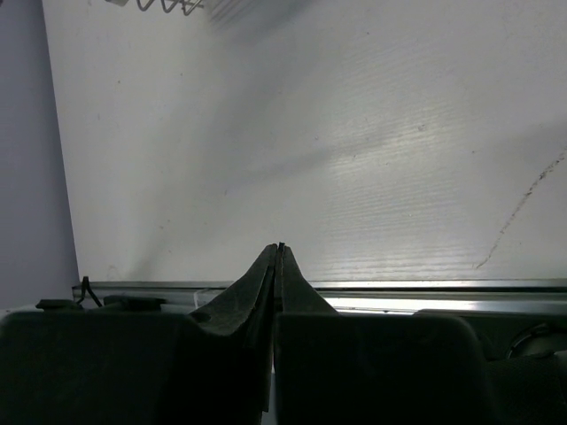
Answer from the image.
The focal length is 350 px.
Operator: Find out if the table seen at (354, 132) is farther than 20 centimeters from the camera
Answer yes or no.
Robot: yes
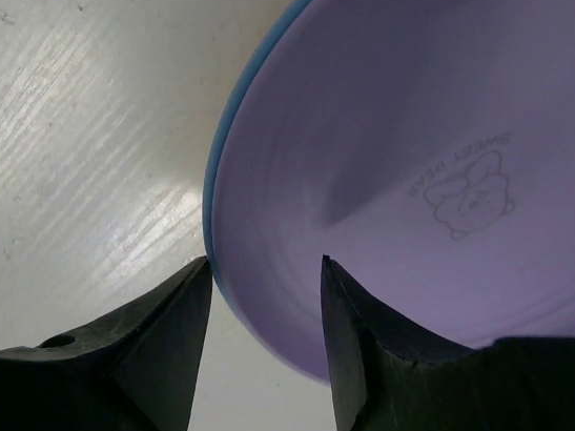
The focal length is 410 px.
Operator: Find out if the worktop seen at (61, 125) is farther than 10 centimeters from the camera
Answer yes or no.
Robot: yes
